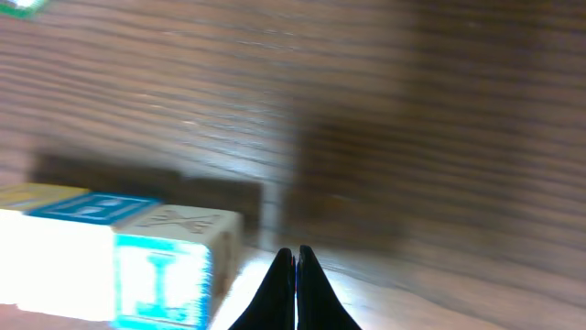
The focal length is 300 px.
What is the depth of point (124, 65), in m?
0.11
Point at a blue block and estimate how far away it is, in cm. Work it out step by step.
Position in the image: (161, 265)
Endpoints: (116, 281), (211, 284)
Span in pixels = sqrt((211 - 116)**2 + (284 - 281)**2) = 95 px
Actual span ~ 2.8 cm
Distance from the camera = focal length * actual span / span in pixels = 300 * 2.8 / 95 = 8.8 cm
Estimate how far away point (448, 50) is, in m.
0.09
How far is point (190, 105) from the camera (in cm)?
10.7
